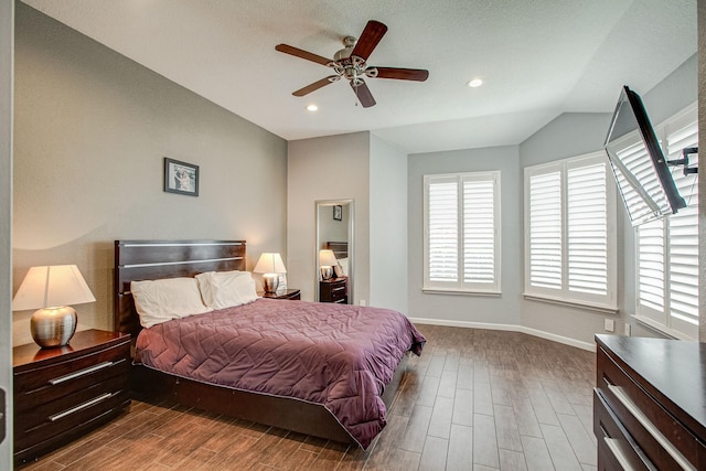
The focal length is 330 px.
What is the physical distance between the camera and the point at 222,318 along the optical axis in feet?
9.58

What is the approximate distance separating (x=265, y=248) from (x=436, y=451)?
3.36m

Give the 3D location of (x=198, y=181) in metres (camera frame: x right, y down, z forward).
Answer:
(-1.71, -0.60, 3.63)

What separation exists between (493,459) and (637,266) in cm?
266

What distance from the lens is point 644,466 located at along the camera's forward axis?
91cm

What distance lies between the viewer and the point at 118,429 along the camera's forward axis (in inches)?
92.6

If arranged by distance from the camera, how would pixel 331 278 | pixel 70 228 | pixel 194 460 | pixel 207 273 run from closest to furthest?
pixel 194 460, pixel 70 228, pixel 207 273, pixel 331 278

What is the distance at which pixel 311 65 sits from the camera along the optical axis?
2.92 m

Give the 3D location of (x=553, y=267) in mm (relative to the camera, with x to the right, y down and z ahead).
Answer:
(2753, 440, 4523)

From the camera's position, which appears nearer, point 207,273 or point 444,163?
point 207,273

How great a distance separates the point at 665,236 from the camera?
277 cm

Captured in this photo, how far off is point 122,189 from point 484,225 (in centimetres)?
473

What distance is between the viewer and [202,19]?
235 cm

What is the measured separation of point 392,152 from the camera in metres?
5.27

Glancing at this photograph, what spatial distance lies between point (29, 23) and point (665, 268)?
5.22 meters

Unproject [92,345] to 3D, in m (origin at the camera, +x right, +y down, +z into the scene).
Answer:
(-1.80, 0.76, 2.27)

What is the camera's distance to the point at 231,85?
335cm

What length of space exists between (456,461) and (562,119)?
425cm

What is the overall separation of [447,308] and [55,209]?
4985mm

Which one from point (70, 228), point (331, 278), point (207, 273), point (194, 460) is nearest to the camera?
point (194, 460)

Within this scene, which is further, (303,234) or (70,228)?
(303,234)

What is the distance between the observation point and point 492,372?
3.41m

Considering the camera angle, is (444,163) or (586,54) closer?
(586,54)
